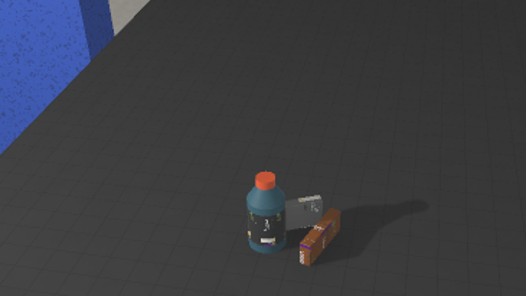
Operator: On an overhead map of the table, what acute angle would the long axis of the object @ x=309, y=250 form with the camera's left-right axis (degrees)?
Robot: 58
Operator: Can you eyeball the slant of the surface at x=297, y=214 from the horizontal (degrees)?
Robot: 90
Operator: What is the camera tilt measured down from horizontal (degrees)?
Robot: 33
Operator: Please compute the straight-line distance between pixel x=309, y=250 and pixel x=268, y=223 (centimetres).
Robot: 7.5
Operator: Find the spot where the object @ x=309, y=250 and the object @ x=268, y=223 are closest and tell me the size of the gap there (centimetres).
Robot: 4.1
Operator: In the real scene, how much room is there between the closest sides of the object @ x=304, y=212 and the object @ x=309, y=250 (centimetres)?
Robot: 1.4
